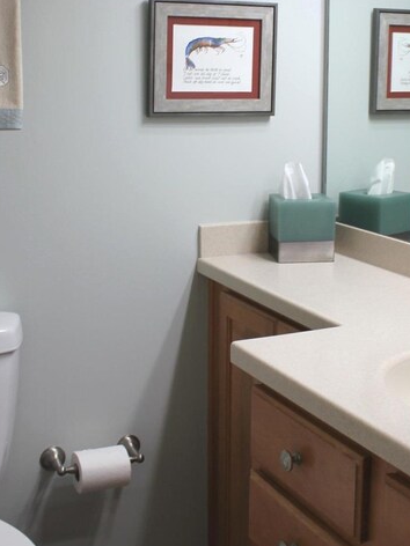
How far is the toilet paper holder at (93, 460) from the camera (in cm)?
220.9
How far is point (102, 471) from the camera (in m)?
2.17
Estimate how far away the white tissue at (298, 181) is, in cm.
236.5
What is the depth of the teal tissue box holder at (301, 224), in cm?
229.9
